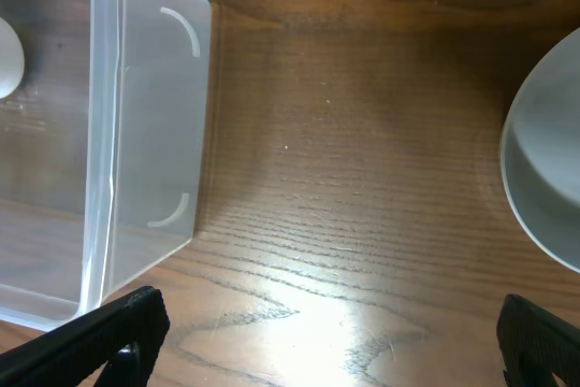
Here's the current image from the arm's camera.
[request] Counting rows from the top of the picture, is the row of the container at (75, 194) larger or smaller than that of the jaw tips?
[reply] Smaller.
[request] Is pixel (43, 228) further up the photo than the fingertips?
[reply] Yes.
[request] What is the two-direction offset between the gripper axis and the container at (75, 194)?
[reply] Left 185mm and down 35mm.
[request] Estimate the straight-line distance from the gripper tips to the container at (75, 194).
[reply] 245mm.
